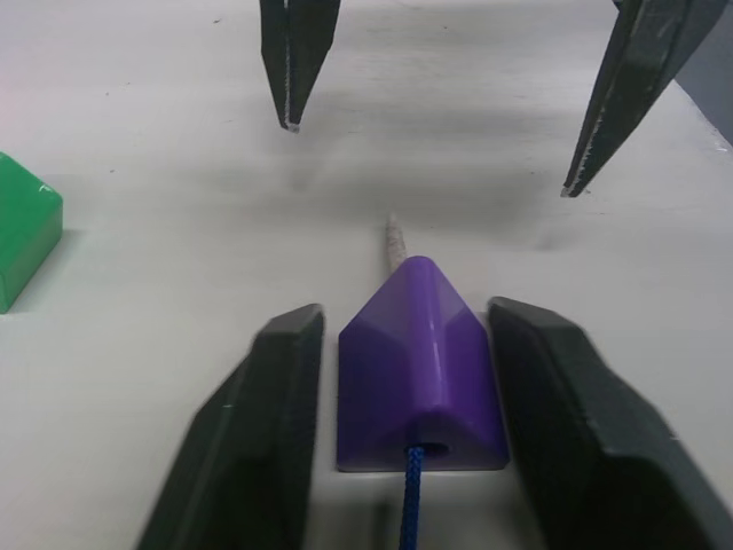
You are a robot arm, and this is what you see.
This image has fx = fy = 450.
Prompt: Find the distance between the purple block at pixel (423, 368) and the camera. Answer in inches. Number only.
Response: 2.8

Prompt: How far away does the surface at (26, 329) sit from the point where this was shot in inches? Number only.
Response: 4.3

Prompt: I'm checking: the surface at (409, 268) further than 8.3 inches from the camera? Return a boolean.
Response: false

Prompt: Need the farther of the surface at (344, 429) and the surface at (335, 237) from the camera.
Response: surface at (335, 237)

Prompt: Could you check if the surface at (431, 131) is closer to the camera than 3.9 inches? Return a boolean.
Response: false

